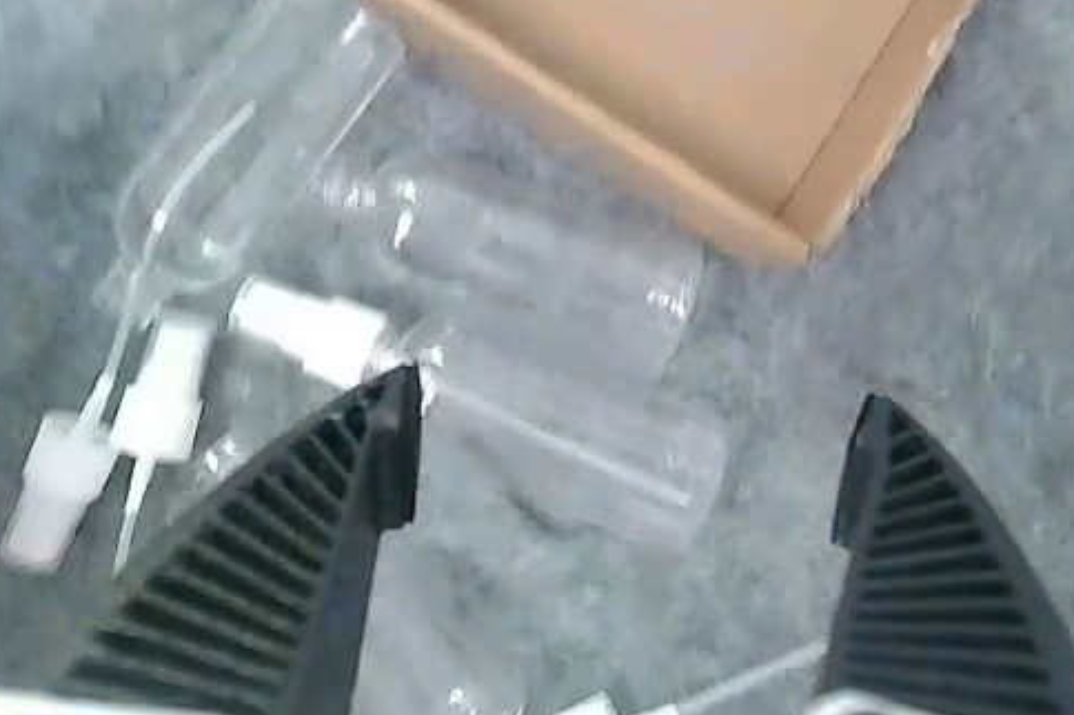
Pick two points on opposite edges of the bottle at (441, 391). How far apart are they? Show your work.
Real size ≈ 15.9 cm
Opposite edges: (233, 303), (712, 505)
Apparent size = √((712 - 233)² + (505 - 303)²) = 520 px
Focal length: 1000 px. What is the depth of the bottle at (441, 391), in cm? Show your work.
Depth = focal length × real size / apparent size = 1000 × 15.9 / 520 = 30.6 cm
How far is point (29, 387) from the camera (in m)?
0.314
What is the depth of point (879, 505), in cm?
10.7
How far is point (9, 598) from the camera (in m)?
0.305
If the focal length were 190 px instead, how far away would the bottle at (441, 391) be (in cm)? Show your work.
Depth = focal length × real size / apparent size = 190 × 15.9 / 520 = 5.8 cm
